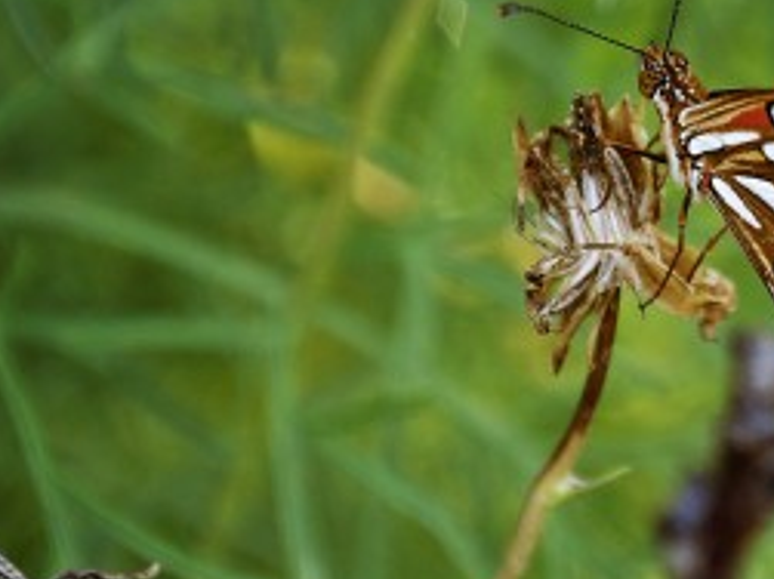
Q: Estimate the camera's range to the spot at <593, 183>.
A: 0.314 m
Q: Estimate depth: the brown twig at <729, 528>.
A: 0.332 m
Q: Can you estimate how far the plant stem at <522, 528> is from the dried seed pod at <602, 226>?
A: 0.027 m
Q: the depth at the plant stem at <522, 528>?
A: 0.301 m
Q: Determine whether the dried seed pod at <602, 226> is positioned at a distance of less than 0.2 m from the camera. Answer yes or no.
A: No
